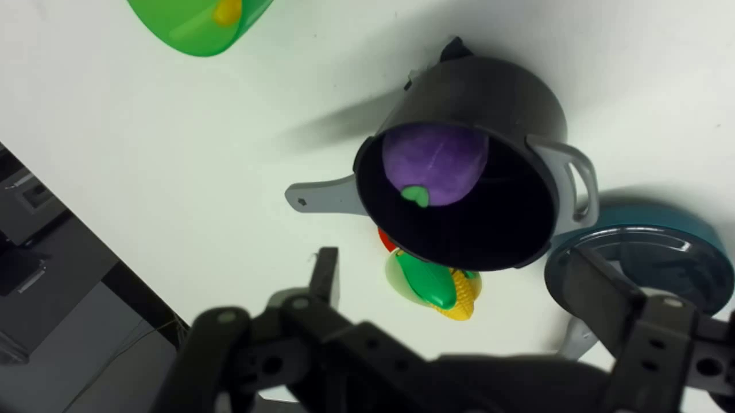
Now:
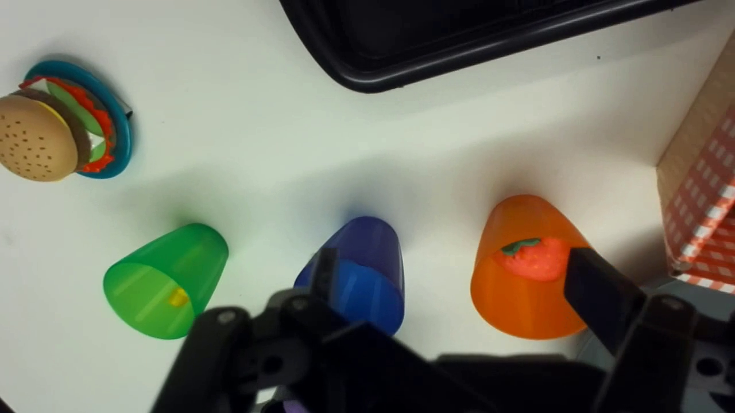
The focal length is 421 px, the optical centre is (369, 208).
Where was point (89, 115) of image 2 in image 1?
out of view
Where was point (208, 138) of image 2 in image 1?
out of view
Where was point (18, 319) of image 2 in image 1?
[85, 130]
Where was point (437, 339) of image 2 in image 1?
[631, 61]
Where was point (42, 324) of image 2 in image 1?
[108, 134]
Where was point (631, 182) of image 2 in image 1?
out of view
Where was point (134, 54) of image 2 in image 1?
out of view
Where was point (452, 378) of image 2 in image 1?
on the gripper
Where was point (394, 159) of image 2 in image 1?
out of view
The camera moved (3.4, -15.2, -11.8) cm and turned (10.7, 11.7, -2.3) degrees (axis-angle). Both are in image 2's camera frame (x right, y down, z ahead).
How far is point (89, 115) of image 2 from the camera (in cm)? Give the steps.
Same point in image 1: out of view, so can't triangulate
Depth ~ 32.1 cm
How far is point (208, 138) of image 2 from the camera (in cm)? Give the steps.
Same point in image 1: out of view, so can't triangulate
Depth ~ 33.9 cm
